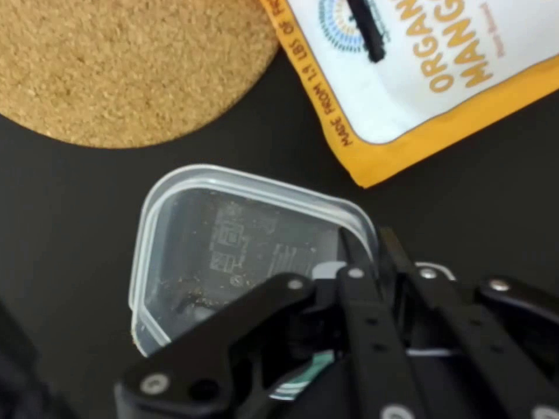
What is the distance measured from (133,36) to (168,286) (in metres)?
0.115

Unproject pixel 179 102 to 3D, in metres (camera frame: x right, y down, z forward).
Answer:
(-0.047, -0.050, 0.200)

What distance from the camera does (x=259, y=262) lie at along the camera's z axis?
0.198 metres

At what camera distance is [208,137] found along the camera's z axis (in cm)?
20.7

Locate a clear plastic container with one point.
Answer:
(249,238)

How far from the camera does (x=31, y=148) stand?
218mm

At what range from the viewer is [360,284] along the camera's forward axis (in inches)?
4.78

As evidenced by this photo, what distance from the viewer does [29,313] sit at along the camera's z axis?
0.254m

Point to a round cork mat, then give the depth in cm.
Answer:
[105, 70], 19.8 cm

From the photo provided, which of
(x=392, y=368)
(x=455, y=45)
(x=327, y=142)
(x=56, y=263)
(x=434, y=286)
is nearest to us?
(x=392, y=368)

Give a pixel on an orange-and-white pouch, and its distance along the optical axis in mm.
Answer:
(435,75), 182 mm

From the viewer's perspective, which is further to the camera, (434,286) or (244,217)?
(244,217)

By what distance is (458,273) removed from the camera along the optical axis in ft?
0.721

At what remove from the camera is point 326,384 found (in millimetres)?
87

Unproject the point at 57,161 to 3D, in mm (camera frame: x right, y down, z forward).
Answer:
(-112, -24, 219)

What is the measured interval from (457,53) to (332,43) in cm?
5.2

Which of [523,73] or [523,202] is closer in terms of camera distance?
[523,73]

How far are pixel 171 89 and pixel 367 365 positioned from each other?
15.9 cm

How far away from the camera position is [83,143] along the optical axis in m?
0.212

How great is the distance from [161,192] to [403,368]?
5.16 inches
